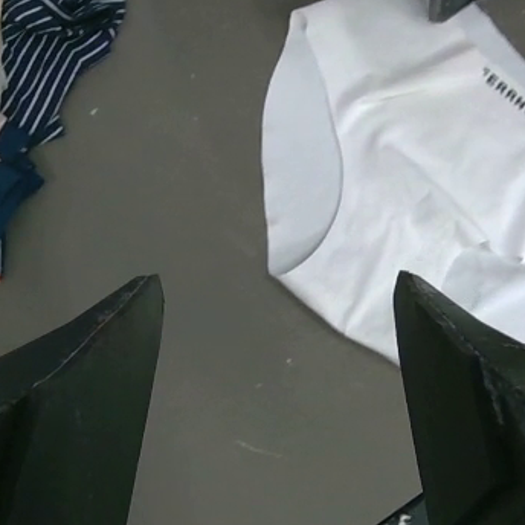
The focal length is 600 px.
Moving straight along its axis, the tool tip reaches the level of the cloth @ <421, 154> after 8 inches.
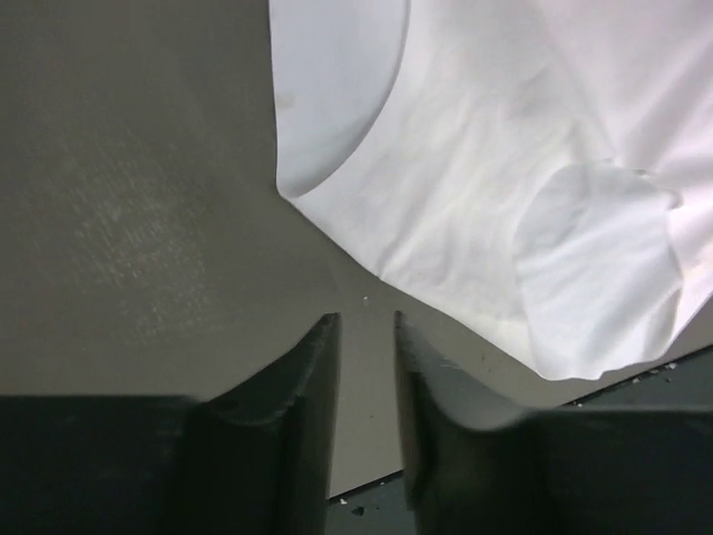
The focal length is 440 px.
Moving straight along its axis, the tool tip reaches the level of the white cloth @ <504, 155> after 3 inches.
